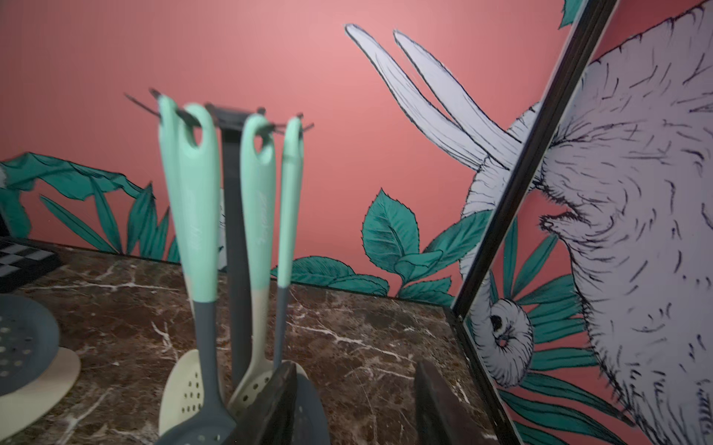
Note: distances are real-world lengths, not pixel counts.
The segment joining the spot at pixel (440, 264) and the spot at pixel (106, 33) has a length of 85.8 centimeters.
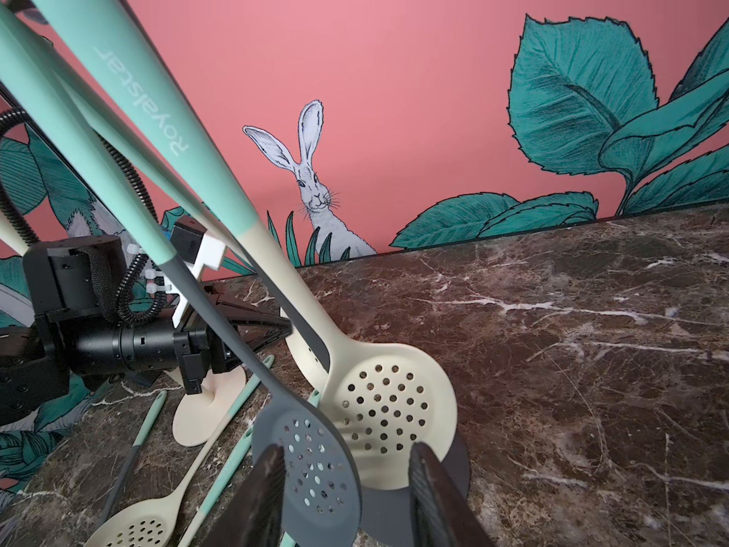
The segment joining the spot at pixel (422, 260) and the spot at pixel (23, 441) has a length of 85.2 centimeters.
